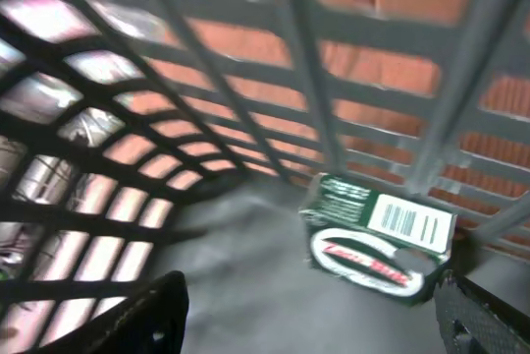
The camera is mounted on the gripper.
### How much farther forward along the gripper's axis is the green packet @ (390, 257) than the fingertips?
54 mm

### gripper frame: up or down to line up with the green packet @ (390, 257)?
Down

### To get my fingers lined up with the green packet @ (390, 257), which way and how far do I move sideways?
Right: 41 mm

